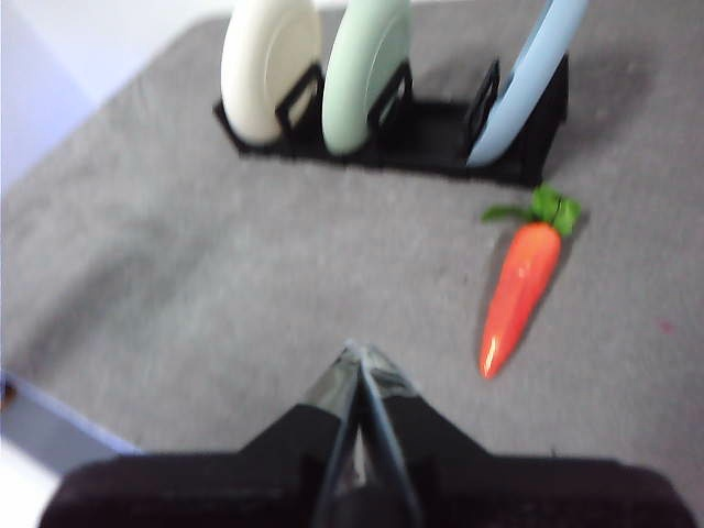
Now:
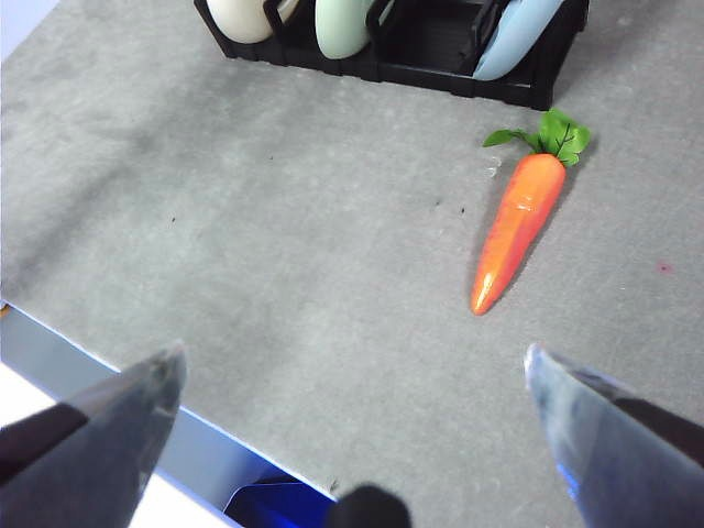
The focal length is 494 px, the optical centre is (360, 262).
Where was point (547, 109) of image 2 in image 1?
[538, 187]
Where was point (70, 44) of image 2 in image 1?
[96, 148]
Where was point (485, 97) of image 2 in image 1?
[479, 179]
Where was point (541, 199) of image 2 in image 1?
[540, 264]
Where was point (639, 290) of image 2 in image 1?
[645, 349]
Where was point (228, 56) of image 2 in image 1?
[241, 154]
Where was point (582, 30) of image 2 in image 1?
[564, 121]
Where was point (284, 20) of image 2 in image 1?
[293, 125]
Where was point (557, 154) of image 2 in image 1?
[551, 226]
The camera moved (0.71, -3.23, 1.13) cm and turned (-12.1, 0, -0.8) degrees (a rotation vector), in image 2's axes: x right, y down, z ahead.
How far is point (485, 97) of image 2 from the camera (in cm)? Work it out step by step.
Match in image 1: (479, 179)
Lens distortion: small
Without the rotation = (479, 179) rotated by (12.1, 0, 0.8) degrees = (488, 68)
Shift in y = 68 - 97 = -29 px
Pixels from centre = 68 - 262 = -194 px
Depth = (focal length · move down - pixels from centre · move ahead) / shift = (494 · (-3.23) - (-194) · 1.13) / (-29) = (-1595.62 - (-219.22)) / (-29) = -1376.4 / (-29) = 47.5 cm
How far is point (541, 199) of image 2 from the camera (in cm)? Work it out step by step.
Match in image 1: (540, 264)
Lens distortion: small
Without the rotation = (540, 264) rotated by (12.1, 0, 0.8) degrees = (545, 161)
Shift in y = 161 - 199 = -38 px
Pixels from centre = 161 - 262 = -101 px
Depth = (focal length · move down - pixels from centre · move ahead) / shift = (494 · (-3.23) - (-101) · 1.13) / (-38) = (-1595.62 - (-114.13)) / (-38) = -1481.49 / (-38) = 39.0 cm
